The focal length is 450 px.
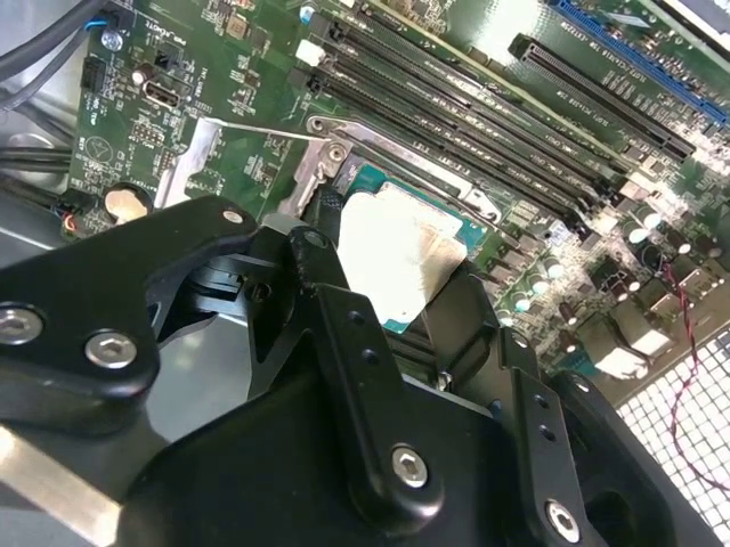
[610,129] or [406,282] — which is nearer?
[406,282]

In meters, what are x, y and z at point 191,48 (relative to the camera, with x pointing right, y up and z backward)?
(-0.069, 0.090, -0.182)

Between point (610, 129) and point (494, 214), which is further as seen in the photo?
point (494, 214)

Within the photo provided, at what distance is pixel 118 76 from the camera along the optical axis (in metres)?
0.189

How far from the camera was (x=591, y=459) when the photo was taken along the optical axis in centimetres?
10.0

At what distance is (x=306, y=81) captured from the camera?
0.172m

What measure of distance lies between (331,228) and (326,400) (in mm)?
61

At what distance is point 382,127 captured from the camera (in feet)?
0.645

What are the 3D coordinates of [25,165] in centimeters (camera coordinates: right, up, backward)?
(-16.7, 5.2, -22.1)

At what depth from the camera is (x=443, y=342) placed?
13.9 cm

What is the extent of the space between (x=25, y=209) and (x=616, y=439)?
284 millimetres

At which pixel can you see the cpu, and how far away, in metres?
(399,251), 0.143 metres

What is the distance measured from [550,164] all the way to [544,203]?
1.9 centimetres

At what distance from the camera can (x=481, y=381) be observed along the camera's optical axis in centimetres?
11.1

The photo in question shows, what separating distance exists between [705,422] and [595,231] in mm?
101

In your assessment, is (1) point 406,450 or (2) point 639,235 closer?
(1) point 406,450

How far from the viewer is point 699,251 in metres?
0.225

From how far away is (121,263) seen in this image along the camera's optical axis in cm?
7.5
